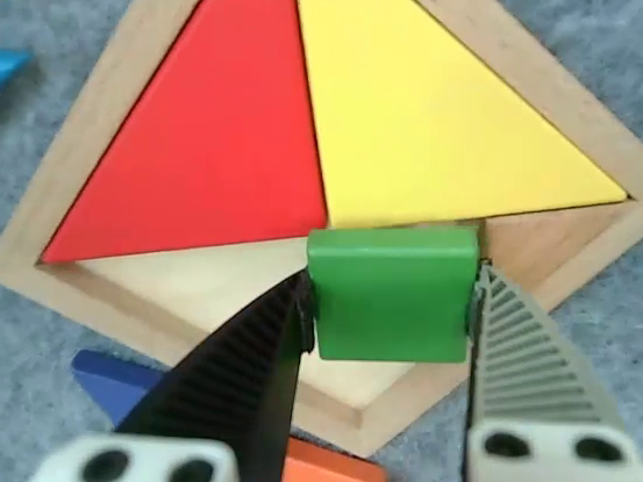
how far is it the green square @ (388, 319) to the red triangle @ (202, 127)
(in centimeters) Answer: Estimated: 6.1 cm.
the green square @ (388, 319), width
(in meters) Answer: Approximately 0.036 m.
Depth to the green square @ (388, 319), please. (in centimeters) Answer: I'd estimate 12.5 cm.
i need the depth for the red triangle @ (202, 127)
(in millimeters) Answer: Its depth is about 110 mm.
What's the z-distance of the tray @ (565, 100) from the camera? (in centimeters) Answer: The tray @ (565, 100) sits about 10.9 cm away.
